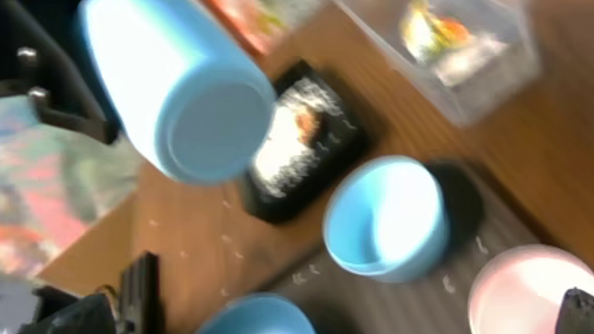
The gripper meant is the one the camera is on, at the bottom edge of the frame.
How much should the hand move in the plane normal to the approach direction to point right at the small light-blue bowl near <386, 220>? 1.9 inches right and 6.7 inches down
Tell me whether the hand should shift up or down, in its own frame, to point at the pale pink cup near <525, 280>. down
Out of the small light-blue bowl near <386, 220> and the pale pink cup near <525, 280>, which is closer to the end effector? the pale pink cup
